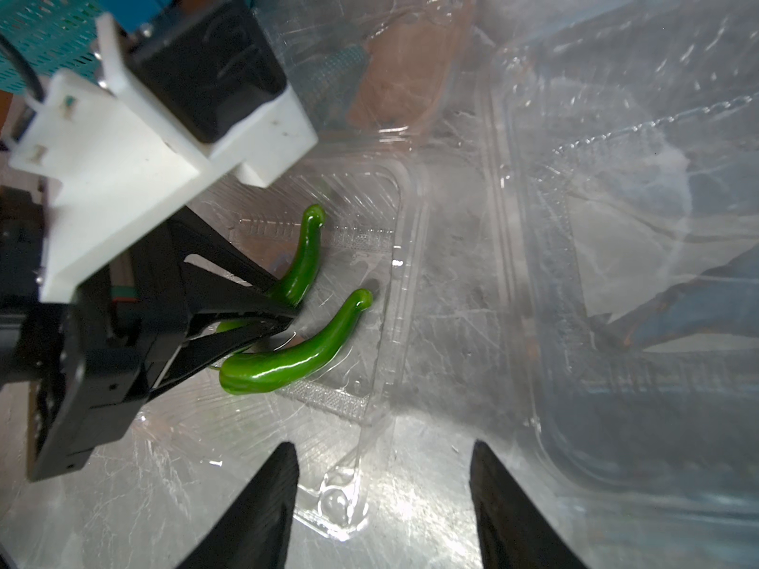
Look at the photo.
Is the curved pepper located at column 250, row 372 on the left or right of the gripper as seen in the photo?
left
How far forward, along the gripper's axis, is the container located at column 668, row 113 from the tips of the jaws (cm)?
8.9
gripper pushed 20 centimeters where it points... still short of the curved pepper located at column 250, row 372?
Nope.
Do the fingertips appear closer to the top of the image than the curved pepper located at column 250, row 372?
Nope.
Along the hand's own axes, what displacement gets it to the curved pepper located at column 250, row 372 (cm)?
left: 7.4, down: 3.5, forward: 7.4
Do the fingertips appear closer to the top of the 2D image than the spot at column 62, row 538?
Yep.
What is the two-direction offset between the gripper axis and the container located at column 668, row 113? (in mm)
right: 121, up: 86
